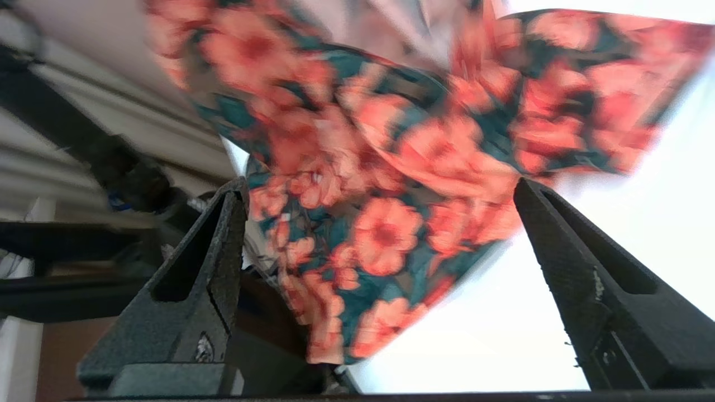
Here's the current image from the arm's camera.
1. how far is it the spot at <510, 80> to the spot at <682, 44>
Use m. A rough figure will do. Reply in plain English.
The spot at <682, 44> lies at a distance from the spot at <510, 80> of about 0.13m.
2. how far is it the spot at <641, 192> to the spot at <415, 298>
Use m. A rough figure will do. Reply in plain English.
The spot at <415, 298> lies at a distance from the spot at <641, 192> of about 0.23m.
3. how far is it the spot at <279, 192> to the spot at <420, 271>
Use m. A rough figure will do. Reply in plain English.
The spot at <420, 271> lies at a distance from the spot at <279, 192> of about 0.30m.
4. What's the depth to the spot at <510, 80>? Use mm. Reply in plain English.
The z-distance from the camera to the spot at <510, 80> is 361mm.
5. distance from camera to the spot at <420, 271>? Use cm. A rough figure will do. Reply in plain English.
In camera coordinates, the spot at <420, 271> has a depth of 40cm.
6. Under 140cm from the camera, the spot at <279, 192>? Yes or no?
yes
